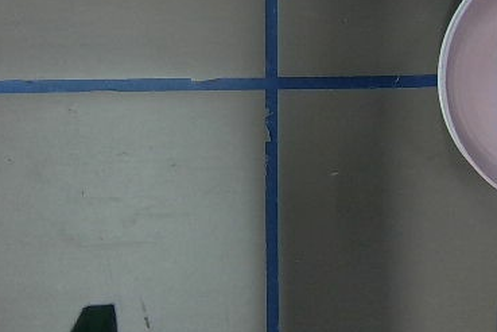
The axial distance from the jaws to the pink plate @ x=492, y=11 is 0.34 m.
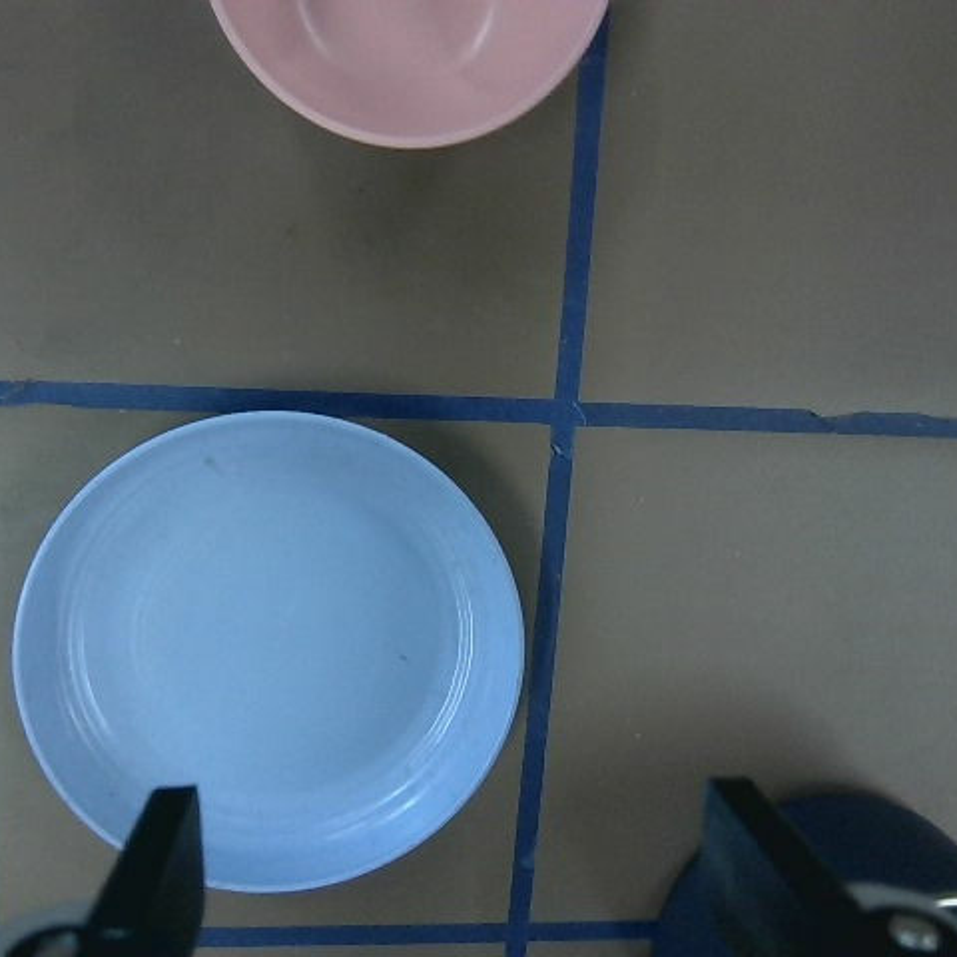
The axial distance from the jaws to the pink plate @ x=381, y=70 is 0.20 m.
